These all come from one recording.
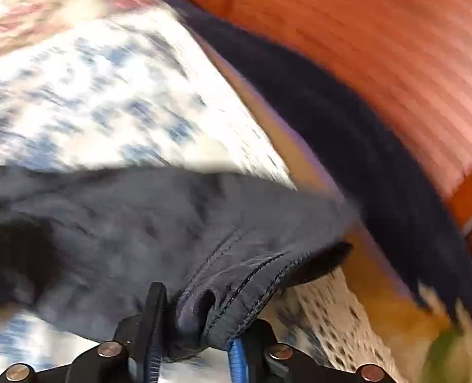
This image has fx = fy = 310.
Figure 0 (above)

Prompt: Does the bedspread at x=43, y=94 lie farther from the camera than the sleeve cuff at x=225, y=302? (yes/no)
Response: Yes.

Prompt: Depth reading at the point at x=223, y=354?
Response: 5.7 inches.

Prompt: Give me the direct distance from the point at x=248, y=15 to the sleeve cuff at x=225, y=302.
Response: 26.3 inches.

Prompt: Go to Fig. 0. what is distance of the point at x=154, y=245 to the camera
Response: 6.5 inches.

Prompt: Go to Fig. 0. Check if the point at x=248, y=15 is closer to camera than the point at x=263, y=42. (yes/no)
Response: No.

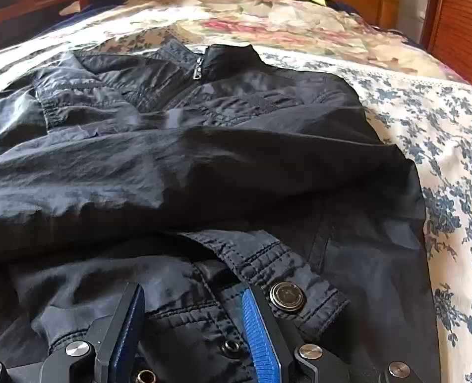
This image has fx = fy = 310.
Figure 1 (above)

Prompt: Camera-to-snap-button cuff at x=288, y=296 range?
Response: 5.2 inches.

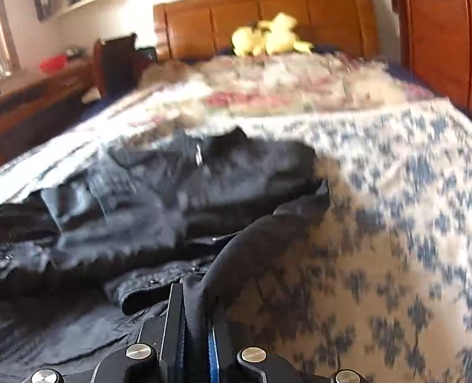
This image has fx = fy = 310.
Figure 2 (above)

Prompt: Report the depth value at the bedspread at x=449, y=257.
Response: 12.1 inches.

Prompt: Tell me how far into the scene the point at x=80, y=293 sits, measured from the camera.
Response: 12.2 inches.

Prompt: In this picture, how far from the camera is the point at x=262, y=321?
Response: 10.9 inches.

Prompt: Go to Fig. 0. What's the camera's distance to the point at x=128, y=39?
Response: 14.6 inches.

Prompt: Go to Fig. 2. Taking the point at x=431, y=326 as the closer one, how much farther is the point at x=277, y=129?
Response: 20.3 inches.

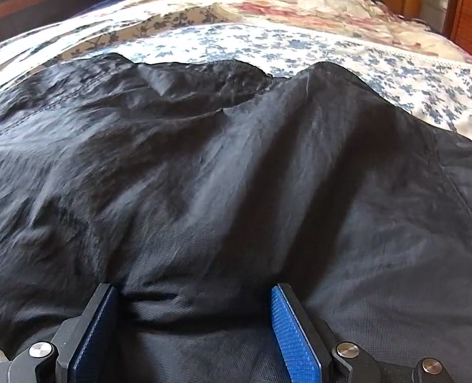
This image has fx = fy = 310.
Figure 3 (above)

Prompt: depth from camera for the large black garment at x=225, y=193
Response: 5.4 inches.

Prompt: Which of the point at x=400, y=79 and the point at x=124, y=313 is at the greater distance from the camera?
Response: The point at x=400, y=79.

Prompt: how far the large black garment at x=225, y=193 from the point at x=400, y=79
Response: 18.6 inches.

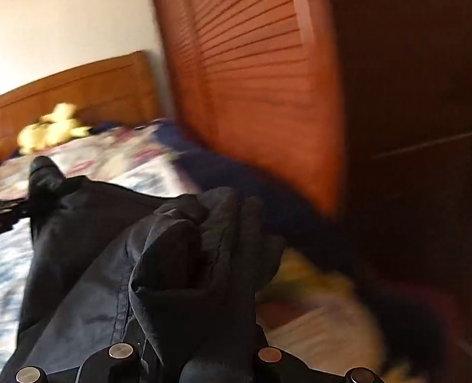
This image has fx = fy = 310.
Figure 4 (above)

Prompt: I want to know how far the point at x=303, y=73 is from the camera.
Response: 17.7 inches.

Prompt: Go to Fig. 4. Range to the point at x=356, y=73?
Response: 15.0 inches.

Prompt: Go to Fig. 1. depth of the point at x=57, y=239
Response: 5.3 inches.

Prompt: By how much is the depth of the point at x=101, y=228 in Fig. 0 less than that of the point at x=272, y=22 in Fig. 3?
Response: 20.8 inches.

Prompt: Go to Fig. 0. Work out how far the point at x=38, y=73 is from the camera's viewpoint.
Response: 13.6 inches.

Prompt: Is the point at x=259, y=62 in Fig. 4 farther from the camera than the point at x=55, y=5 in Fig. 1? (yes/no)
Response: No.

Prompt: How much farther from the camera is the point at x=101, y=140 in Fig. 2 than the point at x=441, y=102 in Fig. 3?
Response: 18.7 inches.

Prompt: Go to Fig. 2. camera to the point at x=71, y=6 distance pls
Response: 66.6 inches.

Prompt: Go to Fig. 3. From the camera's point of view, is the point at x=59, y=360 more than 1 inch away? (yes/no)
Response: Yes.

